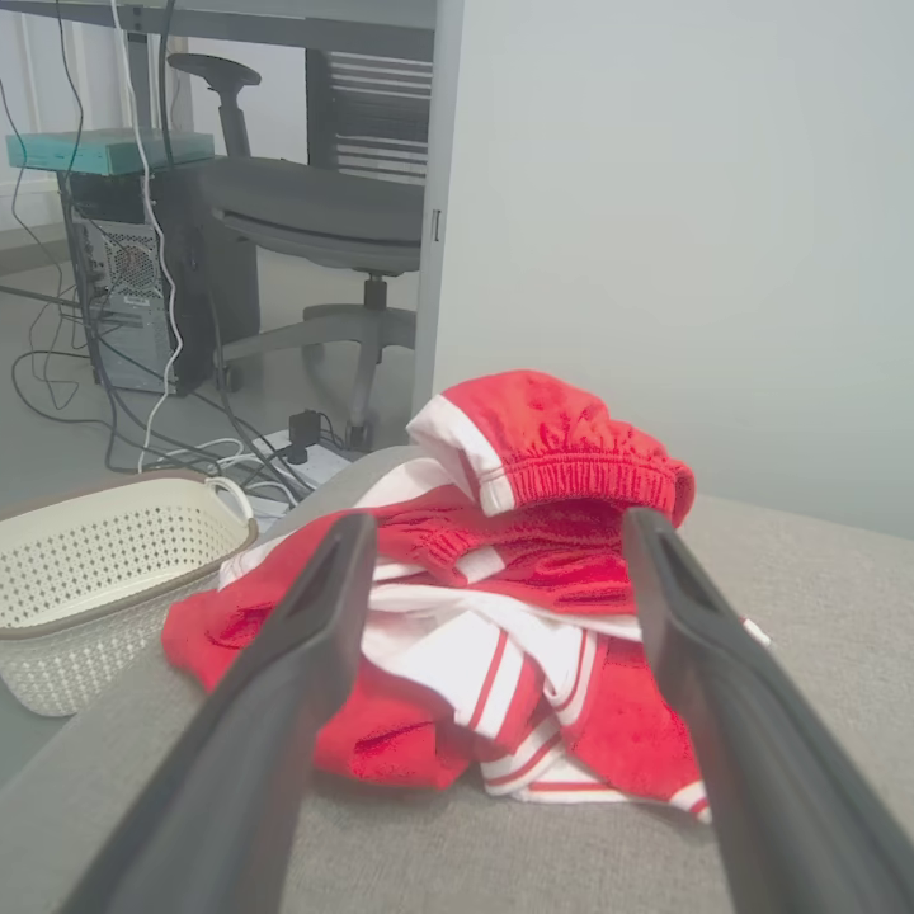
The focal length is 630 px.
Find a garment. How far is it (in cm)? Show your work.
Pixel: (509, 597)
Edges: (429, 786), (477, 379)
Size in the image = √((477 − 429)² + (786 − 379)²) = 410 px
Real size ≈ 15.3 cm
Depth = focal length × real size / size in the image = 630 × 15.3 / 410 = 23.5 cm
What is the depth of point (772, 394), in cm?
68.4
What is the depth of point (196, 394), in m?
1.384
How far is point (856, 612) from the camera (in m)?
0.363
